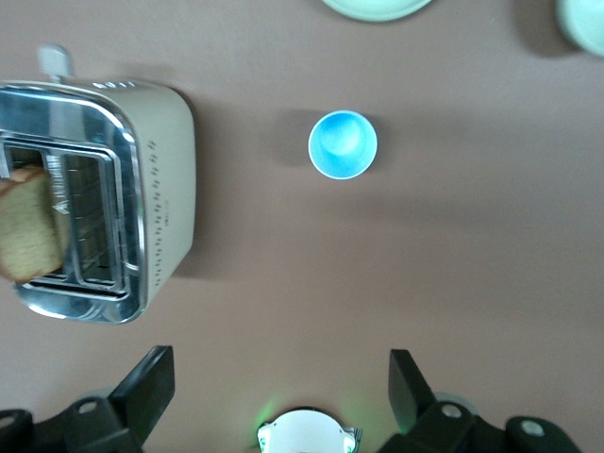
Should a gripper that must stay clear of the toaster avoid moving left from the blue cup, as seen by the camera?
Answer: yes
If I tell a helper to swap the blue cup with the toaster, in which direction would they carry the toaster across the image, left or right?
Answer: right
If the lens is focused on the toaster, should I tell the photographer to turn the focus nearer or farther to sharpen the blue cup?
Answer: farther
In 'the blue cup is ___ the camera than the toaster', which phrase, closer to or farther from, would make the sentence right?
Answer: farther from
